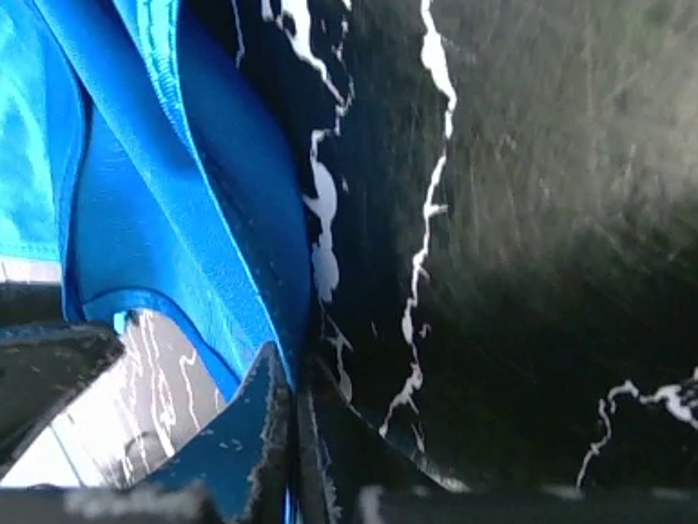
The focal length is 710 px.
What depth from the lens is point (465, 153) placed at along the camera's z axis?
9.4 centimetres

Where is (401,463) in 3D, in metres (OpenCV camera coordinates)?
(0.006, 0.025, 0.087)

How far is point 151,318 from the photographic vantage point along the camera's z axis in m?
0.241

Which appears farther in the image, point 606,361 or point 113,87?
point 113,87

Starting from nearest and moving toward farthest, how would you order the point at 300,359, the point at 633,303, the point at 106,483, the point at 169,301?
the point at 633,303 → the point at 300,359 → the point at 169,301 → the point at 106,483

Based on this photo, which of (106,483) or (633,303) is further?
(106,483)

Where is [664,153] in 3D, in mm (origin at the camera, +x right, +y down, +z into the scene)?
(31, -11, 72)

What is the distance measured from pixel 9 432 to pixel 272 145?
12.8 cm

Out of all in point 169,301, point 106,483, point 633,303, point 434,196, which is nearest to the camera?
point 633,303

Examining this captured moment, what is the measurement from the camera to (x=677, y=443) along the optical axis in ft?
0.270

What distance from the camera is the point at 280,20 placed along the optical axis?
0.117 metres

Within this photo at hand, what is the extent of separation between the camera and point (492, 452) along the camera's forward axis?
111mm

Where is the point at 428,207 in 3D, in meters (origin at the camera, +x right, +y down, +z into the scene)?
(0.011, -0.008, 0.103)

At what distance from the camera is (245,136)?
120mm

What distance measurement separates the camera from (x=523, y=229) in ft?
0.296

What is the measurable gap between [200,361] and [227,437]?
0.123 meters

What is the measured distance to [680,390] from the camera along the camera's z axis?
7.9cm

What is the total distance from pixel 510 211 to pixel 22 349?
14.7cm

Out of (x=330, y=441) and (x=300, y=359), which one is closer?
(x=330, y=441)

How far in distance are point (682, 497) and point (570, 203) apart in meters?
0.052

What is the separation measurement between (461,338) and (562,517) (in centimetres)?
7.4

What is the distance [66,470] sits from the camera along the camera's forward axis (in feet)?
2.094
